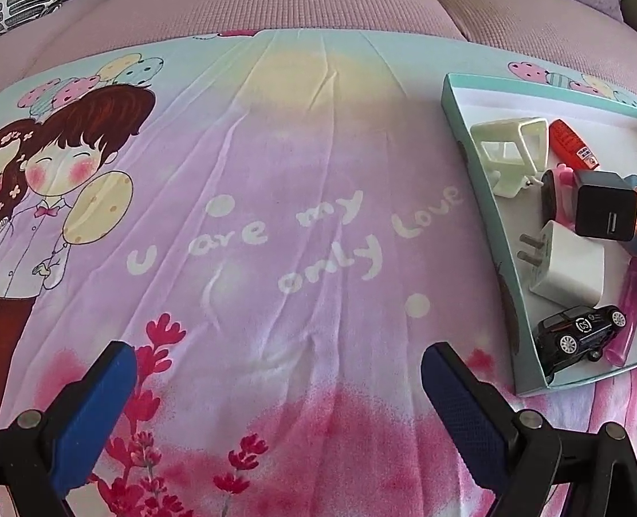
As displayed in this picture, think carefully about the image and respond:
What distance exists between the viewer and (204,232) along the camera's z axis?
209mm

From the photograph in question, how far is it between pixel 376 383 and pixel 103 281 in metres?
0.171

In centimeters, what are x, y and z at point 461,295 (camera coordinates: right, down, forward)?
(8.1, 2.1, 18.5)

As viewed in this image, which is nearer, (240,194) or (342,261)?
(342,261)

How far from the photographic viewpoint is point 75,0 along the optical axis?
623 millimetres

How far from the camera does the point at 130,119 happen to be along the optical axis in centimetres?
26.0

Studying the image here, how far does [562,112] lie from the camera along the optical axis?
0.252 m

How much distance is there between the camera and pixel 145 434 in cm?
14.8

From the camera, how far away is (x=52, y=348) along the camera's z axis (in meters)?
0.166

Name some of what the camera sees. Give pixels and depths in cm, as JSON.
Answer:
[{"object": "blanket", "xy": [221, 197], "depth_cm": 22.1}, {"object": "tray", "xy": [554, 91], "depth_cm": 23.7}]

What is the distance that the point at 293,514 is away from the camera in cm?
13.1

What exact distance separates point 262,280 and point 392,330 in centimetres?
7.6

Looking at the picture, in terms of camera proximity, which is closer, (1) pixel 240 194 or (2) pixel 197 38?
(1) pixel 240 194

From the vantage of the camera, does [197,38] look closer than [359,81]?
No

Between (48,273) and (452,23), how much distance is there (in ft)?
1.919

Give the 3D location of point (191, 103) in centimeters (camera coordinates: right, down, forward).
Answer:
(-10.7, -13.4, 26.7)

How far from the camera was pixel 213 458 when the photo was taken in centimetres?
14.5

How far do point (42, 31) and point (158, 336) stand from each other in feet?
2.878
